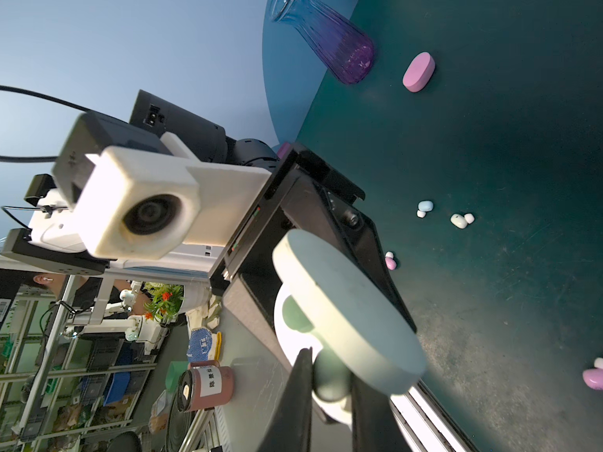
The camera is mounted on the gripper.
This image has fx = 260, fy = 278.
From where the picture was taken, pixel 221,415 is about 73.2 cm away.
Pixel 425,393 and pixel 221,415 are 59.4 cm apart.
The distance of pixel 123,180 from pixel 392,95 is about 52.9 cm.
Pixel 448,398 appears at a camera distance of 31.8 cm.
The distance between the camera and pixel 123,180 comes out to 8.5 cm.
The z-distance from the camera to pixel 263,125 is 75.0 cm.
